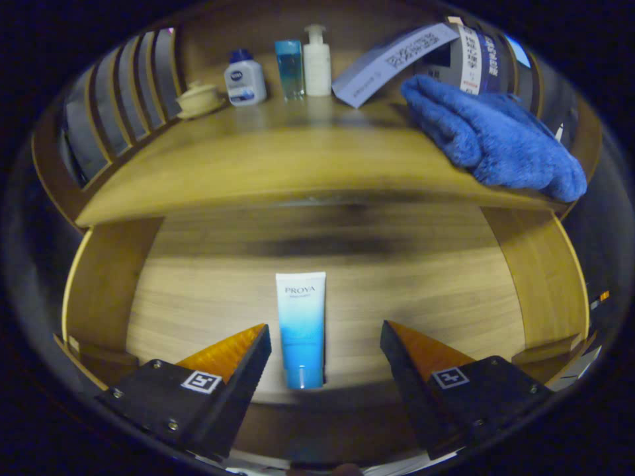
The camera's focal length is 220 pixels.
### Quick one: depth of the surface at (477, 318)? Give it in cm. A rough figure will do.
Close to 19 centimetres.

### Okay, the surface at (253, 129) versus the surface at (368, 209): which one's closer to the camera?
The surface at (253, 129), it seems.

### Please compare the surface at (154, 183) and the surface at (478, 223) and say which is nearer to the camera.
The surface at (154, 183).

